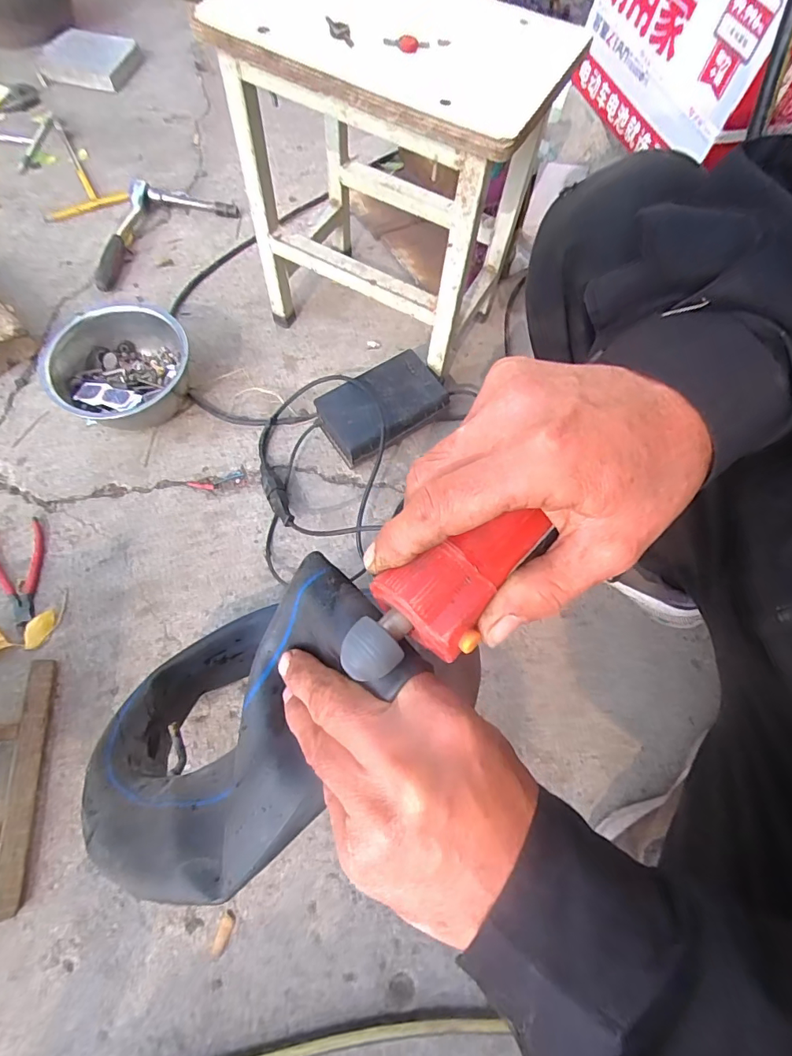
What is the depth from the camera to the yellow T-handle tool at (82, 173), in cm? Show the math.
Opposite edges: (56, 119), (57, 222)
Real size across the view ≈ 18.3 cm
Size in the image = √((57 − 56)² + (222 − 119)²) = 103 px
Focal length ≈ 470 px
Depth = focal length × real size / size in the image = 470 × 18.3 / 103 = 83.5 cm
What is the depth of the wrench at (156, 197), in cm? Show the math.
Opposite edges: (95, 283), (234, 204)
Real size across the view ≈ 26.4 cm
Size in the image = √((234 − 95)² + (283 − 204)²) = 160 px
Depth = focal length × real size / size in the image = 470 × 26.4 / 160 = 77.5 cm
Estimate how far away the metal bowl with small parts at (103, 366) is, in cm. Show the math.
Opposite edges: (38, 367), (189, 367)
Real size across the view ≈ 20.1 cm
Size in the image = 189 − 38 = 151 px
Depth = focal length × real size / size in the image = 470 × 20.1 / 151 = 62.6 cm
